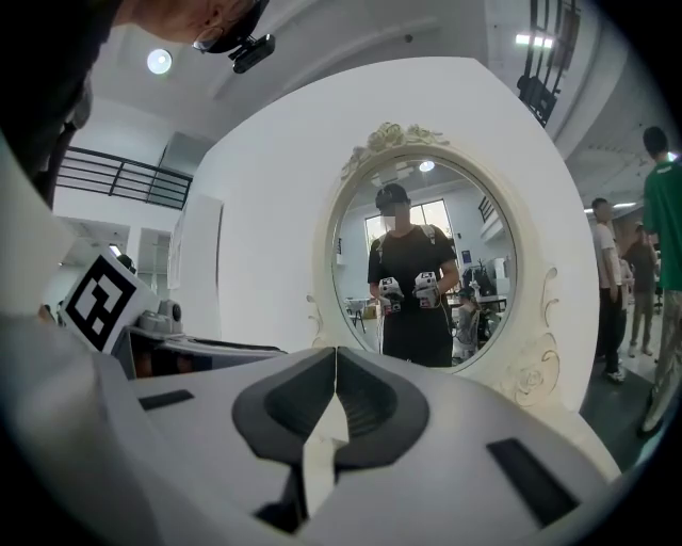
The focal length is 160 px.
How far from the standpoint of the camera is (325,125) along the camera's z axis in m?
0.508

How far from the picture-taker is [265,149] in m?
0.745

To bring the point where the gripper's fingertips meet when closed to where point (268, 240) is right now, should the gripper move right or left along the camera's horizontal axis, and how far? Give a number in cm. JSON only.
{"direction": "left", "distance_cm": 28.9}

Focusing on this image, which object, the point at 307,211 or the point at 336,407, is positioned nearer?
the point at 336,407

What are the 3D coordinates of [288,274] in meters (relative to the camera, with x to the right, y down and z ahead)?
(-0.178, 0.016, 0.538)

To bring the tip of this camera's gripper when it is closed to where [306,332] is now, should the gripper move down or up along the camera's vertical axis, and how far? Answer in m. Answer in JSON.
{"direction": "down", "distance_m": 0.140}

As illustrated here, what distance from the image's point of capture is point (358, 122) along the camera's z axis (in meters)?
0.428

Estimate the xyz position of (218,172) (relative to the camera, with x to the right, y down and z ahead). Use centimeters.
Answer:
(-122.7, -99.1, 125.3)

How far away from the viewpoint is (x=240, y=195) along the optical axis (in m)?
0.848

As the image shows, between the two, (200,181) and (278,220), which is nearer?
(278,220)

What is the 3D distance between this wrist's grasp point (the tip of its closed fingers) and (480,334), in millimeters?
369

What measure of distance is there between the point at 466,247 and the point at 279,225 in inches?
23.66

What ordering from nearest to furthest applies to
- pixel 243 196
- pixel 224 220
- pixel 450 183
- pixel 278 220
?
pixel 450 183, pixel 278 220, pixel 243 196, pixel 224 220

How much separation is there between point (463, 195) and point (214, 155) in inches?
111.51

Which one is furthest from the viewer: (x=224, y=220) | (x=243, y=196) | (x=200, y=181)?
(x=200, y=181)

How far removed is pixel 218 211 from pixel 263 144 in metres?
0.597

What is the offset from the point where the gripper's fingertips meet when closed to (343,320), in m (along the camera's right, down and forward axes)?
(0.016, 0.083, 0.317)

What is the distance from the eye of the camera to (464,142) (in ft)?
0.865

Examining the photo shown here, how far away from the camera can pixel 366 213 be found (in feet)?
1.431

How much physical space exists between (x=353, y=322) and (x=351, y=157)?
1.514 ft

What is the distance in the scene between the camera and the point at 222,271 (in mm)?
905

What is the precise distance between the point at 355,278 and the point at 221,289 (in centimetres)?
94.2

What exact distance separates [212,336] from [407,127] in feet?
4.713

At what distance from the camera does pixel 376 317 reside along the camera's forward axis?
40.4 centimetres

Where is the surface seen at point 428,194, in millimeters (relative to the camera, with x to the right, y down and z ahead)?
(221, -188, 350)

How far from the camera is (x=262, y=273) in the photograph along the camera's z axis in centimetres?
62.8

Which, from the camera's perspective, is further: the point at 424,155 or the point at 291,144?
the point at 291,144
